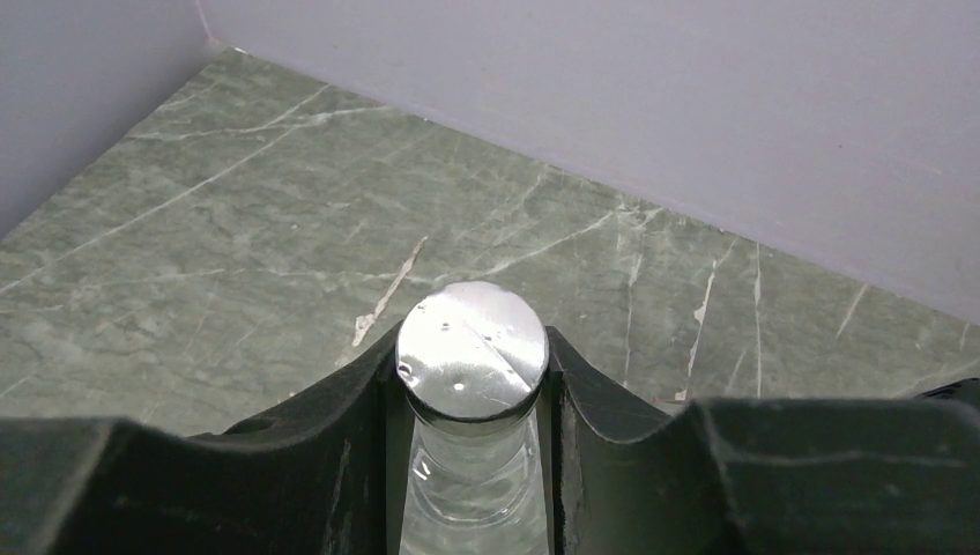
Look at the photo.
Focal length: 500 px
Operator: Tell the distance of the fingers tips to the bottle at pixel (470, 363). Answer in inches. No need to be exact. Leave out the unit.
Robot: 2
